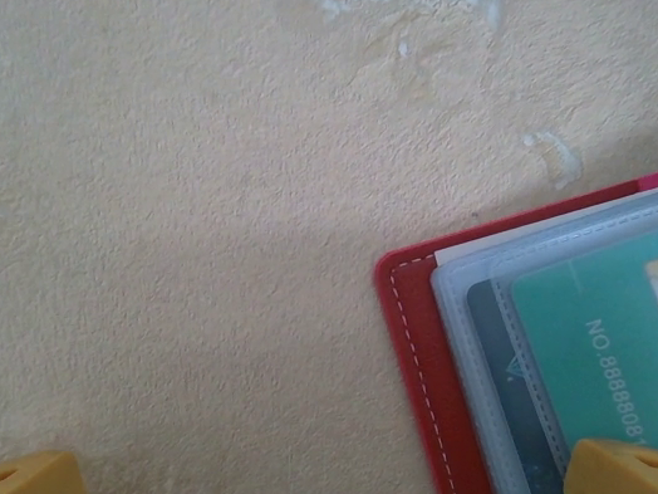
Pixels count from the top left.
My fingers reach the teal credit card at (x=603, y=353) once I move 5.4 cm to the right, 2.0 cm up and 0.8 cm forward.
